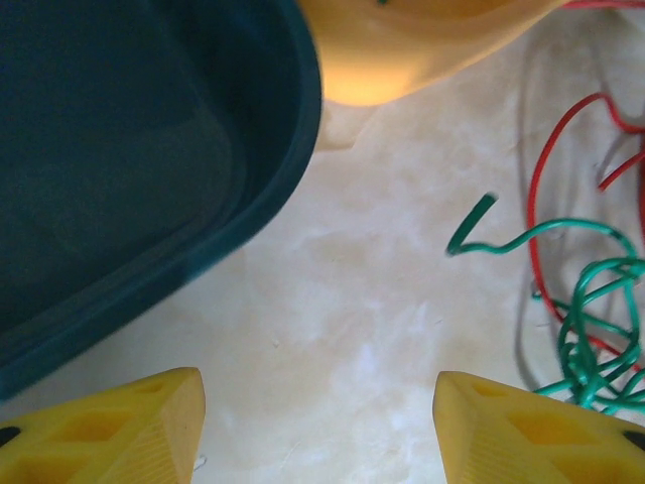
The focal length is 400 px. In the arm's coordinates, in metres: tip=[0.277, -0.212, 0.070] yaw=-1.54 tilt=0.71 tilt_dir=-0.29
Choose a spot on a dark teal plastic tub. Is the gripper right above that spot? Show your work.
Dark teal plastic tub: at (159, 118)
Spot straight below the gripper: (279, 369)
Error right in the picture ≈ -0.049 m
Error up in the picture ≈ 0.092 m
Picture right, in the arm's axes = (cos(yaw), sin(yaw)) = (cos(-1.54), sin(-1.54)) = (0.031, -1.000)
Picture up, in the arm's axes = (-sin(yaw), cos(yaw)) = (1.000, 0.031)
Move = error right · picture right + error up · picture up = -0.049 · (0.031, -1.000) + 0.092 · (1.000, 0.031) = (0.090, 0.052) m
New position = tip + move = (0.277, -0.212) + (0.090, 0.052) = (0.367, -0.160) m
Distance to move = √(0.090² + 0.052²) = 0.104 m
Lined up (within 0.02 m)? 0.104 ≥ 0.02, so no
